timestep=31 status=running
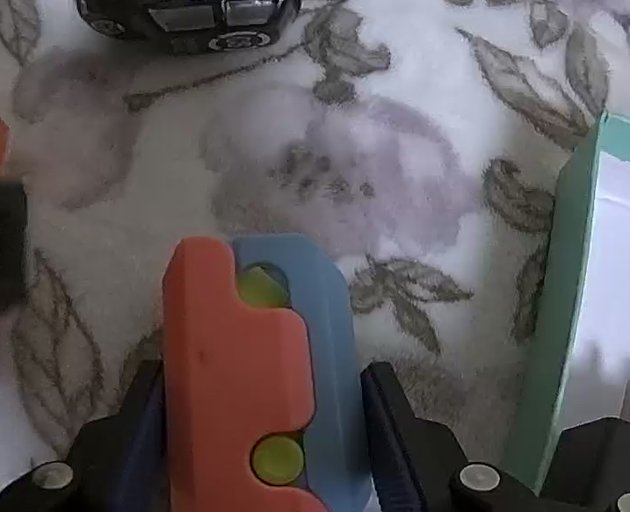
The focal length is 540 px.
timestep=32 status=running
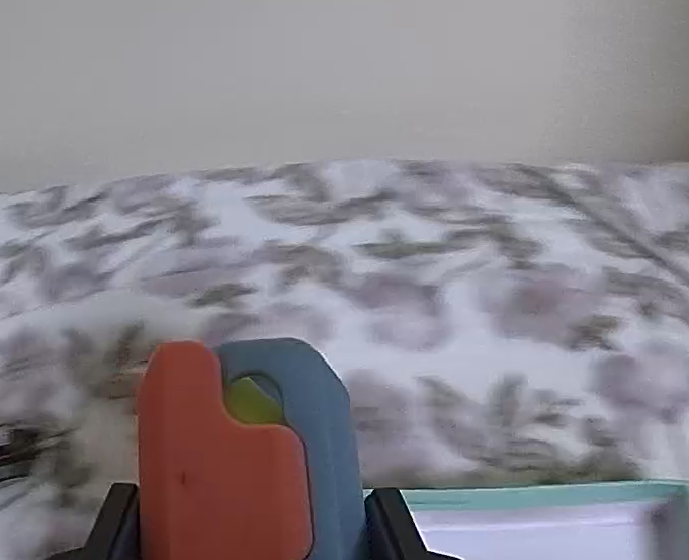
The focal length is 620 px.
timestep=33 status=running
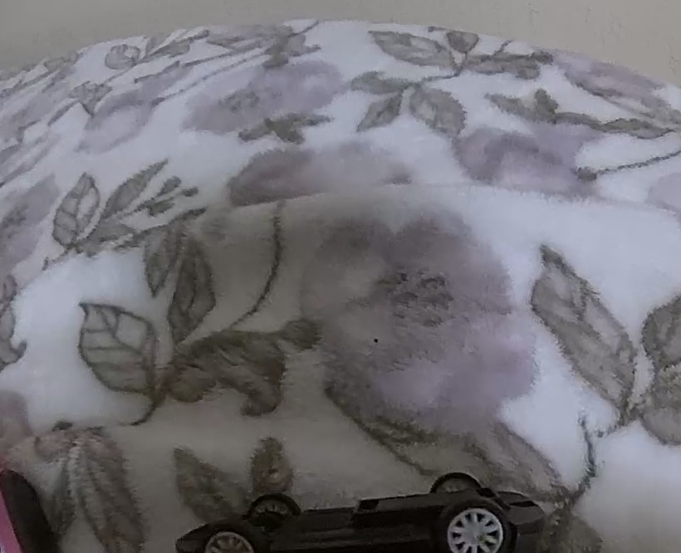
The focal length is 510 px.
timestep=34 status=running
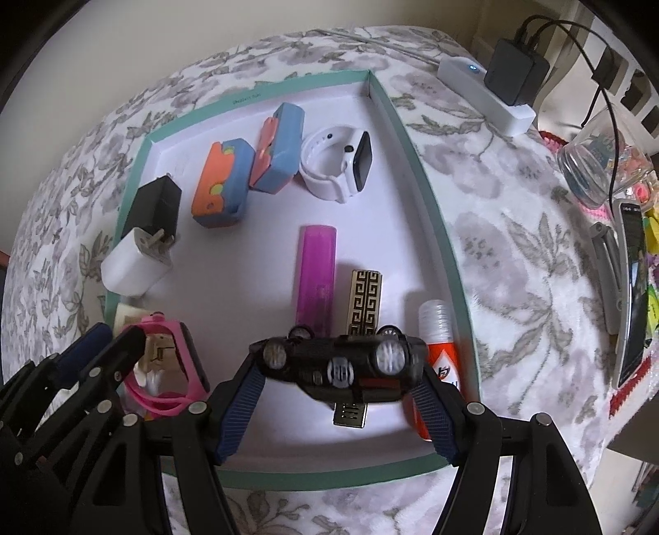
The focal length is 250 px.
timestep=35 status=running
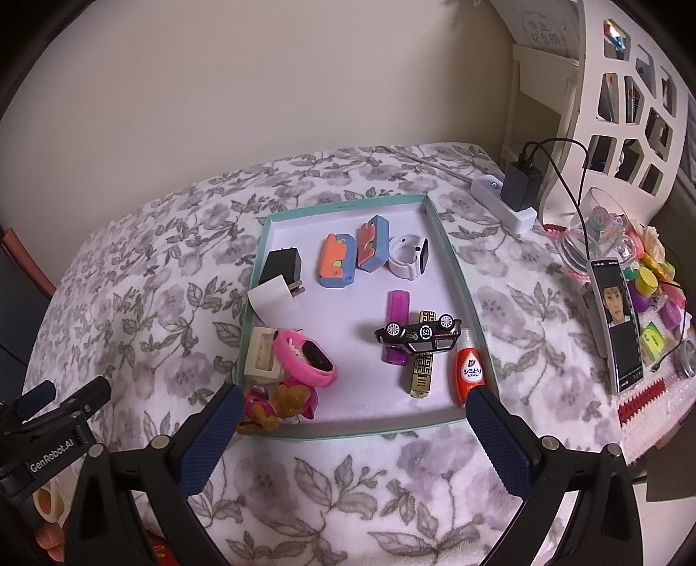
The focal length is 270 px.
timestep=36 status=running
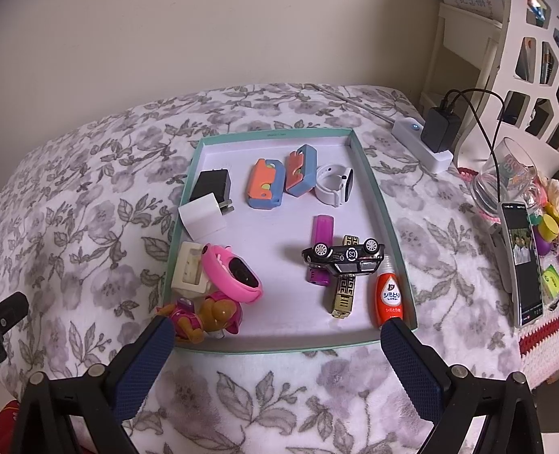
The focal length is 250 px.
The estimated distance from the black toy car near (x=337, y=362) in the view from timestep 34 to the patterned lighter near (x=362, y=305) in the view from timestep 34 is 4.3 centimeters.
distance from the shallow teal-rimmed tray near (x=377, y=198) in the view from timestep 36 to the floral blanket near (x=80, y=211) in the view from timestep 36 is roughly 45.6 centimeters
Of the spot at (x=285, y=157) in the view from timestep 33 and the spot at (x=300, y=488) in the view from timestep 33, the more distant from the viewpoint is the spot at (x=285, y=157) in the view from timestep 33.
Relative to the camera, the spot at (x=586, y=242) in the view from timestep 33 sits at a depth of 14.9 centimeters.
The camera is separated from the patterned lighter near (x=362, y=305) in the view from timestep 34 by 12.5 centimeters.
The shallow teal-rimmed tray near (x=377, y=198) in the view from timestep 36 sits 28.0 centimeters from the camera.
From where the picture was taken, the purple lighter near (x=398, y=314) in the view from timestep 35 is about 27.0 centimeters away.
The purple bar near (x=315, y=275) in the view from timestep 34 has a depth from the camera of 14.2 centimeters.
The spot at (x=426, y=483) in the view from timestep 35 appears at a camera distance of 18.6 centimeters.
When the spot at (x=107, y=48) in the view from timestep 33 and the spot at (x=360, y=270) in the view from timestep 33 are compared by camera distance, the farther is the spot at (x=107, y=48) in the view from timestep 33.
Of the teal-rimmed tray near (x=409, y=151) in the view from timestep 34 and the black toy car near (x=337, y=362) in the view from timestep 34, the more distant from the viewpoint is the teal-rimmed tray.
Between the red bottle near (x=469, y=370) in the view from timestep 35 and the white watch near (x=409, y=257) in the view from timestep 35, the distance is 14.4 centimeters.
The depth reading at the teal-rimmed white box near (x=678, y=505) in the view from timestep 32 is 23.6 centimeters.
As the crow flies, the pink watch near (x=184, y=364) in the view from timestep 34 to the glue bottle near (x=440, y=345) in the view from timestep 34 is 13.2 centimeters.
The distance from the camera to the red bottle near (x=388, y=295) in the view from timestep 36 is 21.0 centimeters.
